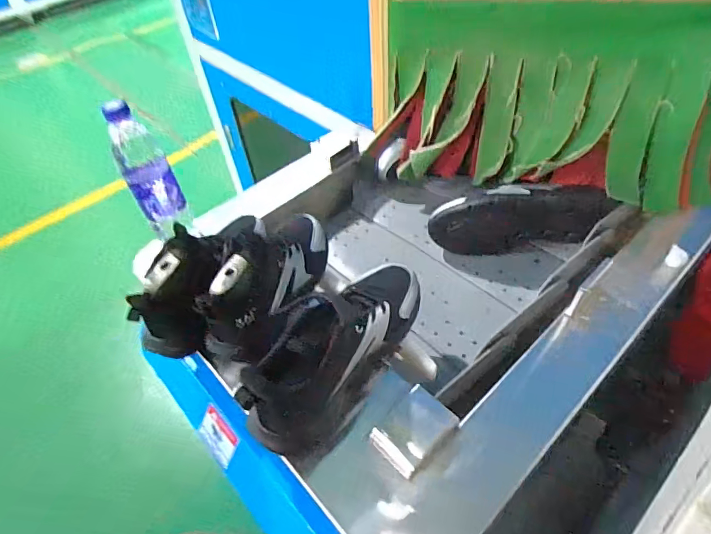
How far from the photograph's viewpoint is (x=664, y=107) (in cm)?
67.0

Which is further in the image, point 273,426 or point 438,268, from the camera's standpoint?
point 438,268

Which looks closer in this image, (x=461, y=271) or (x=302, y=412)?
(x=302, y=412)

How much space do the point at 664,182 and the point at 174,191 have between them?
75.5cm

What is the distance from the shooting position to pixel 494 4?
0.672 meters

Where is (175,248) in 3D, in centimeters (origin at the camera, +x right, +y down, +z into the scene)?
(-23.0, -2.4, 57.6)

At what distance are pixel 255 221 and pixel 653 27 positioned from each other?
0.630 metres

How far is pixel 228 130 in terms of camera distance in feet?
4.944

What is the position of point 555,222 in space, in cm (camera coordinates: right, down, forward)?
(31.3, -7.0, 71.1)

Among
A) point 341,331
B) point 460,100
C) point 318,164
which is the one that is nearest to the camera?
point 341,331

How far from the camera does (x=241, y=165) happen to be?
159.9 cm

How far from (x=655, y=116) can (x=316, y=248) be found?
54.3 centimetres

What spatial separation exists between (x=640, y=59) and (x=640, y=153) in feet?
0.439

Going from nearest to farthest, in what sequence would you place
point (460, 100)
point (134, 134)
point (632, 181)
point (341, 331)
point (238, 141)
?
point (341, 331) < point (134, 134) < point (632, 181) < point (460, 100) < point (238, 141)

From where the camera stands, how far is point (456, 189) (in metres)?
0.848

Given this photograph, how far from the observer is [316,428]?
51.0 cm

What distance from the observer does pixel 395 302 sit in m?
0.565

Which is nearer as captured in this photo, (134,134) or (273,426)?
(273,426)

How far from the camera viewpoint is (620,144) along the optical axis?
0.695m

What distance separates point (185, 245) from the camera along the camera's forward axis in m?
0.588

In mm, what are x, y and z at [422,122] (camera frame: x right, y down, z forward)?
(119, -260, 813)

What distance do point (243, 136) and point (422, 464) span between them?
4.211 feet

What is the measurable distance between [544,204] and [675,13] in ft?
0.981
